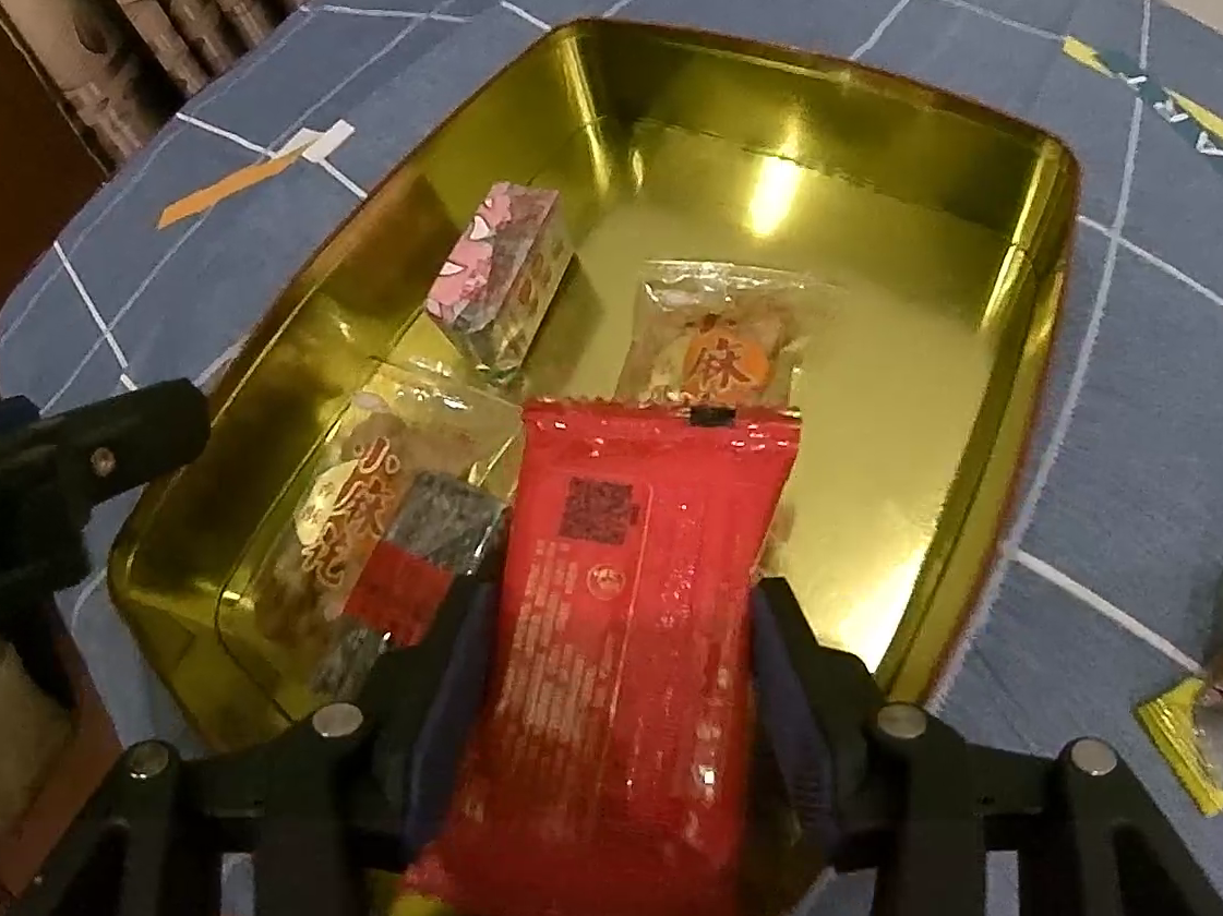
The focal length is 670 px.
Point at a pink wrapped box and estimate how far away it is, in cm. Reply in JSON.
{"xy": [511, 272], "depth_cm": 17.6}
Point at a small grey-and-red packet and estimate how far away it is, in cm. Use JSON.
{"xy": [423, 555], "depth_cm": 13.6}
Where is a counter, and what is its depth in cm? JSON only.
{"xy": [1122, 424], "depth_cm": 15.2}
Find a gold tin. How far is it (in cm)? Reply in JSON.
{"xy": [1012, 184], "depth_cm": 16.4}
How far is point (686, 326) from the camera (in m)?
0.17
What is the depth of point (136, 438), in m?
0.11
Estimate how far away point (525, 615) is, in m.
0.11
